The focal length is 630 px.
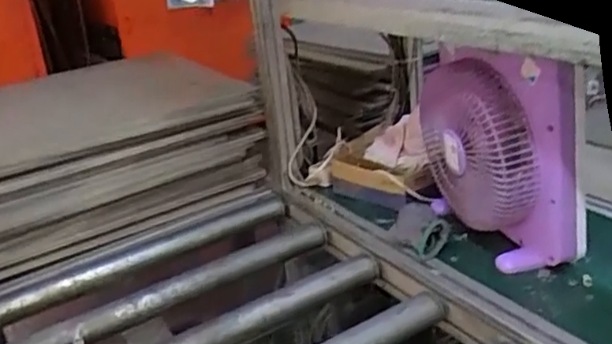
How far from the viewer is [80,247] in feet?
3.796

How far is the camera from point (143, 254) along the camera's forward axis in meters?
1.162

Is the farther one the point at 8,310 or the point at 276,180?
the point at 276,180

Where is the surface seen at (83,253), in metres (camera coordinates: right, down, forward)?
(-0.407, 0.150, 1.156)

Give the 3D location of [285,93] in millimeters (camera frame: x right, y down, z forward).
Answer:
(-44, -165, 1327)

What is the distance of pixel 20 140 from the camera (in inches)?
45.30

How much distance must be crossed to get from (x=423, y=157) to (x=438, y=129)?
13.5 centimetres

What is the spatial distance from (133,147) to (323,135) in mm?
458

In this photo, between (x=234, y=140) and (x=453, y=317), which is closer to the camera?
(x=453, y=317)

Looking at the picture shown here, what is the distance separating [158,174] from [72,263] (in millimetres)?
225

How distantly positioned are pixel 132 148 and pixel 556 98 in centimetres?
74.0

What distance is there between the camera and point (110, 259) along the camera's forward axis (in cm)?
115.0

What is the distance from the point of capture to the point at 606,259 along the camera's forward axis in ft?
3.026

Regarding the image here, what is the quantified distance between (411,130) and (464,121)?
0.341 m

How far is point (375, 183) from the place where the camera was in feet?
3.833

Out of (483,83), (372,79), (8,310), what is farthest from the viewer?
(372,79)

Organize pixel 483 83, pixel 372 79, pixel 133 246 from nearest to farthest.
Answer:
pixel 483 83 < pixel 133 246 < pixel 372 79

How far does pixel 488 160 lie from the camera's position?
2.952 ft

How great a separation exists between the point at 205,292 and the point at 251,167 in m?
0.347

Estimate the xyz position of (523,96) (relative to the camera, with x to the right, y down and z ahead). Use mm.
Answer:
(296, -103, 858)

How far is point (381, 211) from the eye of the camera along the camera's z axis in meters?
1.211

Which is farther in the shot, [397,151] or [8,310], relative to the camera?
[397,151]

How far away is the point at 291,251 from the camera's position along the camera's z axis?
115.2 centimetres
